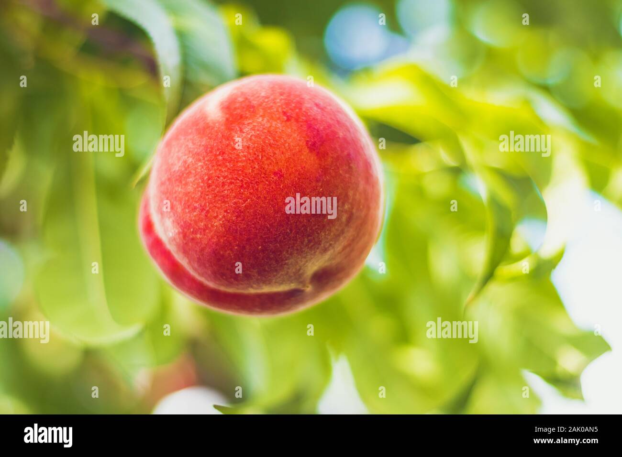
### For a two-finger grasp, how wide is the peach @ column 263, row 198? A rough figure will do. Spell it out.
seven centimetres

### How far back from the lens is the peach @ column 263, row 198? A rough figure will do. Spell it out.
twenty-five centimetres

